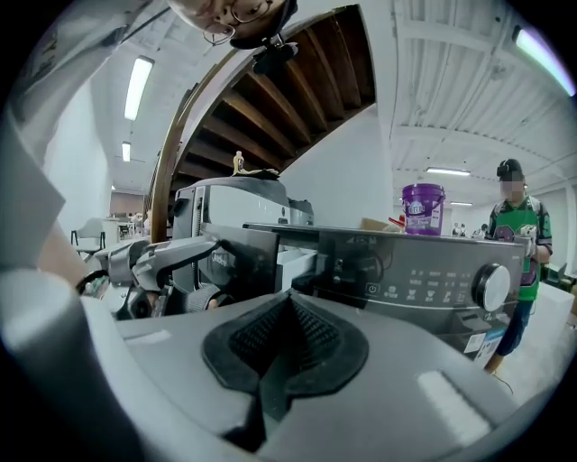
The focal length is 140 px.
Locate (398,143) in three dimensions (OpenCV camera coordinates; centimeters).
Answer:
(210.9, -166.0, 201.2)

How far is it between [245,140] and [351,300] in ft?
5.225

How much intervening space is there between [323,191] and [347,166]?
1.409ft

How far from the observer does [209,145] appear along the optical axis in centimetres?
114.0

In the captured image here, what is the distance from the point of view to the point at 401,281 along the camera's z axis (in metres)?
0.141

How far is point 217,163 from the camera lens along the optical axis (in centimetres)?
132.5

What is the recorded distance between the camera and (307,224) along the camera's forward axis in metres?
1.360

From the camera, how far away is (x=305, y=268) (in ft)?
0.650

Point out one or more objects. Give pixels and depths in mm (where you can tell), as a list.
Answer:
- purple tub (425,210)
- person (515,235)
- control panel (406,271): 140 mm
- drawer (279,257)

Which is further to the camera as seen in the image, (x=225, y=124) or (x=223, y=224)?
(x=225, y=124)

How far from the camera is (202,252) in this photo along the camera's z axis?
14.0cm

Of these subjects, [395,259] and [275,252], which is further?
[395,259]

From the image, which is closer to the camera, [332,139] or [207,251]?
[207,251]

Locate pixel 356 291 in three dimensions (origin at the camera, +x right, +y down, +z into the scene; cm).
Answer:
(9.1, 9.0, 16.8)

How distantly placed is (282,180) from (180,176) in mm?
1297

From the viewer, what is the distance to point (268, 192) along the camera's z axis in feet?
2.043

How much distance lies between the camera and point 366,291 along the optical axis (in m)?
0.162

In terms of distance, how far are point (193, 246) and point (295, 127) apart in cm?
165.6
